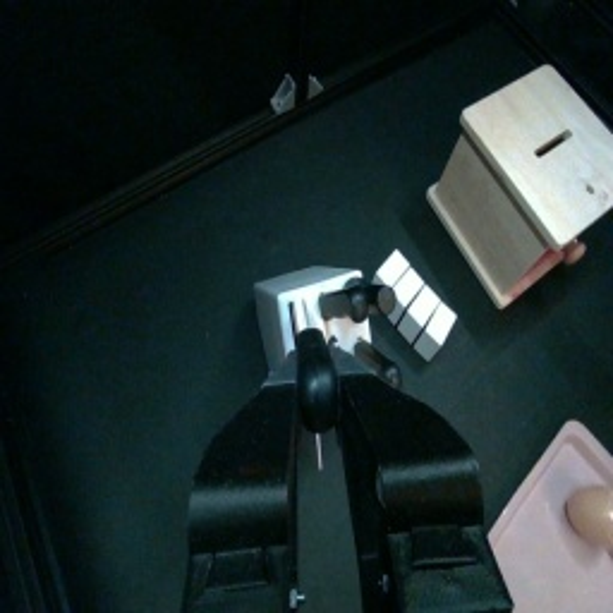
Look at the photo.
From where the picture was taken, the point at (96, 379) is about 38 cm away.
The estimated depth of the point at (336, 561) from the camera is 34 cm.
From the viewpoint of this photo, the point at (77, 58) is 33 cm away.
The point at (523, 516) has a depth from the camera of 36 cm.
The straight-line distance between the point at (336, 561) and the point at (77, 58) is 41 cm.
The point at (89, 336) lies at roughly 39 cm from the camera.
